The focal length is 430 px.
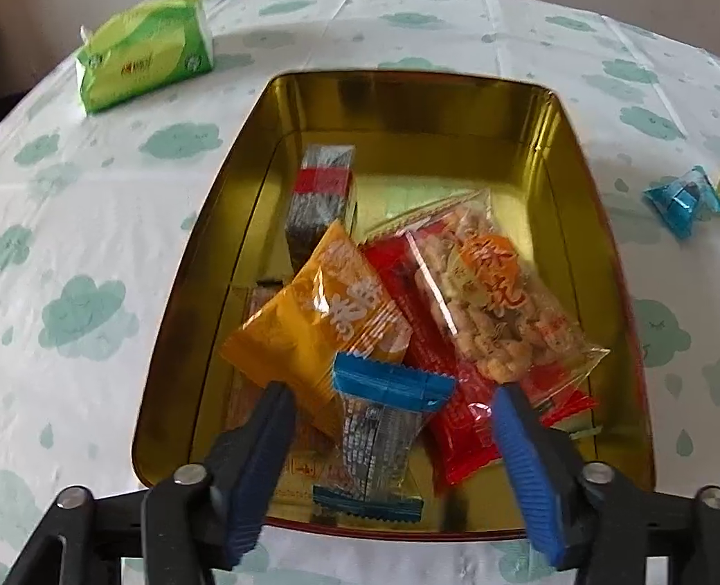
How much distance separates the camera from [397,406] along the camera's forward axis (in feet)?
0.46

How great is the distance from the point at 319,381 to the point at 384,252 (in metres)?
0.06

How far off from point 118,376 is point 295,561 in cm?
12.4

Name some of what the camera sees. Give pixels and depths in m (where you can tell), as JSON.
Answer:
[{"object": "blue-ended clear packet", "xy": [378, 435]}, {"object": "red band", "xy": [322, 181]}, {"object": "gold-lined tin", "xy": [610, 255], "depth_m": 0.154}]

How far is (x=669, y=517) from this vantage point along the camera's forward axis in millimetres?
58

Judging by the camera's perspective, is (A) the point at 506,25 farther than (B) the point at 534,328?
Yes

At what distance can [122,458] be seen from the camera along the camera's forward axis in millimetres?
167

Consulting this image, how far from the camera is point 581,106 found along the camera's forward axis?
29.1 centimetres

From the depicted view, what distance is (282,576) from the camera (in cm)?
14.1

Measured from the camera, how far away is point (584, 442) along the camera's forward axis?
0.503 feet

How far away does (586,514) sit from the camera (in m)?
0.06

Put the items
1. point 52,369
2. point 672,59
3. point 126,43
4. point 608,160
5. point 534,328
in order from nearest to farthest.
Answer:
point 534,328 < point 52,369 < point 608,160 < point 126,43 < point 672,59

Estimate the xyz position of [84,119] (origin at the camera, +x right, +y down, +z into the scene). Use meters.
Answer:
(-0.271, -0.163, 0.326)

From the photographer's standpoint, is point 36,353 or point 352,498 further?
point 36,353

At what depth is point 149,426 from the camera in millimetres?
131

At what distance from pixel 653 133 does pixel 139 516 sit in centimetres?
39.2

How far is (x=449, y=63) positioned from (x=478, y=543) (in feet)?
1.15

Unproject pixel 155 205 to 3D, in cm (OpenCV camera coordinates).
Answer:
(-13.3, -5.5, 25.1)
